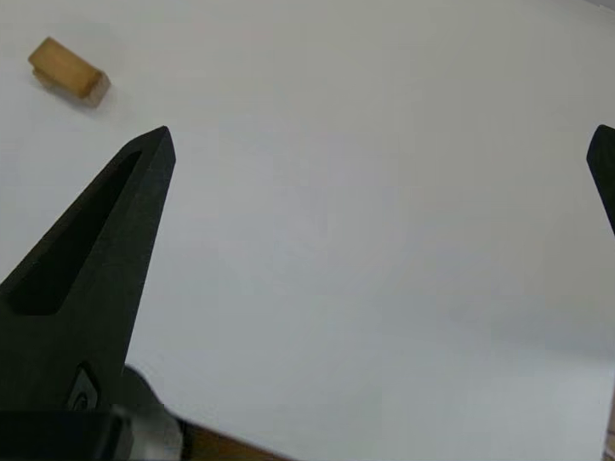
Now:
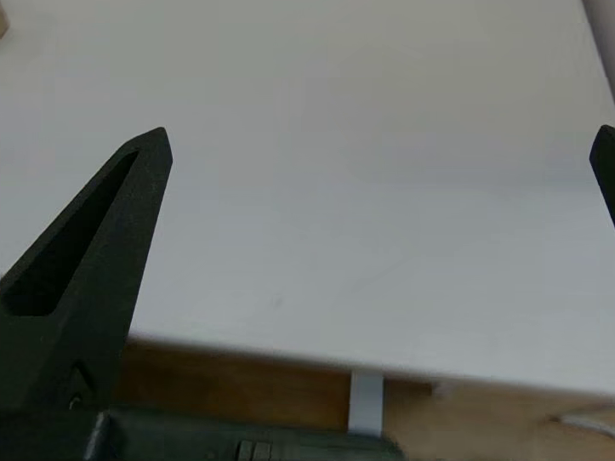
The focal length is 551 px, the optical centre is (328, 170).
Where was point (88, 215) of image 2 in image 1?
on the gripper
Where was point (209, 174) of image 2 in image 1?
[251, 282]
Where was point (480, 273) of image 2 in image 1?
[442, 417]
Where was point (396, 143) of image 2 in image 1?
[413, 277]
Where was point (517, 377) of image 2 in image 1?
out of view
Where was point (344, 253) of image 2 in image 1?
[340, 378]
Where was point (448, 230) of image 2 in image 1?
[430, 372]
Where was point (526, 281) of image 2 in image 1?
[477, 433]
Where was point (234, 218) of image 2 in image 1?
[263, 329]
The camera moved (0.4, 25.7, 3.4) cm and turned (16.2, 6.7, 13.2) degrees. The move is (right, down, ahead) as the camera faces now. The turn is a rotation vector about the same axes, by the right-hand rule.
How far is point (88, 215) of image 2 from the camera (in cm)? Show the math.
In image 1: it moves with the camera, so can't triangulate
Depth by eye ~ 9.8 cm
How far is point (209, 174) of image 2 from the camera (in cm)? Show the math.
In image 1: (251, 282)
Lens distortion: small
With the camera's turn undone = (251, 282) rotated by (-16.2, -6.7, -13.2) degrees = (223, 488)
Parallax in y = 488 - 174 = 314 px
Pixels from centre = 488 - 170 = 318 px
Depth = (focal length * move down - pixels from centre * move ahead) / parallax = (551 * 25.7 - 318 * 3.4) / 314 = (14160.7 - 1081.2) / 314 = 13079.5 / 314 = 41.7 cm
